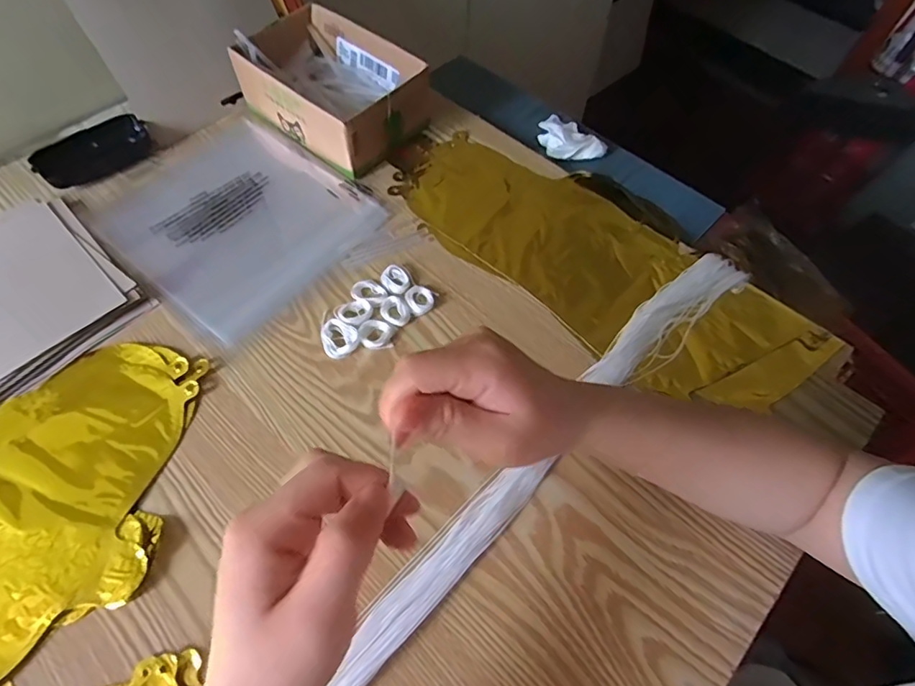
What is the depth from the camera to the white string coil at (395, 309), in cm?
45.5
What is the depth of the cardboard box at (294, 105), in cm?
57.0
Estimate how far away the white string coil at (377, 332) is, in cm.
44.4
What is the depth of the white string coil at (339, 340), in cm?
44.3
